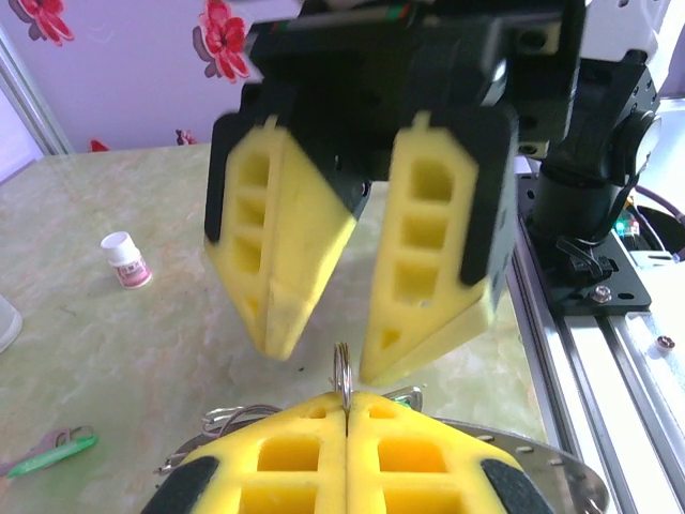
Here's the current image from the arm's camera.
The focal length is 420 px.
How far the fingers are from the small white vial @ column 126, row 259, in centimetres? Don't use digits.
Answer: thirty-six centimetres
